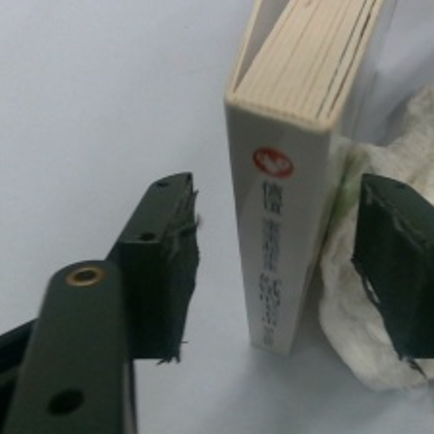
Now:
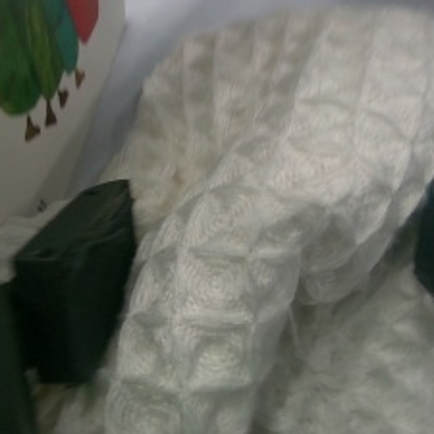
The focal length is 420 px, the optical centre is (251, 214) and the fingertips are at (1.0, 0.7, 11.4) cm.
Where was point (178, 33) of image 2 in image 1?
[411, 82]
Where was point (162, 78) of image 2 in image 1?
[417, 105]
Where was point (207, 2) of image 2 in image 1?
[429, 64]
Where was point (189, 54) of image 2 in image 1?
out of view
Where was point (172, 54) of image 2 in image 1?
[427, 92]
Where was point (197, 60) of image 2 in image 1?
out of view
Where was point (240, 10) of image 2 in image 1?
out of view
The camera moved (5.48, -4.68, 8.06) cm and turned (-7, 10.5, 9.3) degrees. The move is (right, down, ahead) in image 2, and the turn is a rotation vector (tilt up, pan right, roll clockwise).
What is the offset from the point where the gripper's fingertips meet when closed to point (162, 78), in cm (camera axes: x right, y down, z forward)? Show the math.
Match in image 1: (417, 105)
Lens distortion: small
Without the rotation = (417, 105) rotated by (7, -10.5, -9.3) degrees = (315, 36)
Disparity in x = 315 - 162 = 153 px
Pixels from centre = 315 - 251 = 64 px
Depth = (focal length * move right - pixels from centre * move ahead) / disparity = (420 * 5.48 - 64 * 8.06) / 153 = (2301.6 - 515.84) / 153 = 1785.76 / 153 = 11.7 cm
Right of the camera = (x - centre x) * depth / focal length = (162 - 251) * 11.7 / 420 = -2.5 cm
Down from the camera = (y - centre y) * depth / focal length = (78 - 214) * 11.7 / 420 = -3.8 cm
Offset = (right, down, depth) - fingertips = (-2.5, -3.8, 11.7) - (1.0, 0.7, 11.4) = (-3.5, -4.5, 0.3) cm
If I closed now, would that point be between the fingertips? no
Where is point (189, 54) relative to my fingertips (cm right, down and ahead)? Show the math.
Match in image 1: out of view, so can't triangulate
Estimated depth: about 11.0 cm
Right of the camera = (x - centre x) * depth / focal length = (189 - 251) * 11.0 / 420 = -1.6 cm
Down from the camera = (y - centre y) * depth / focal length = (54 - 214) * 11.0 / 420 = -4.2 cm
Offset = (right, down, depth) - fingertips = (-1.6, -4.2, 11.0) - (1.0, 0.7, 11.4) = (-2.6, -4.9, -0.4) cm
If I closed now, would that point be between the fingertips? no
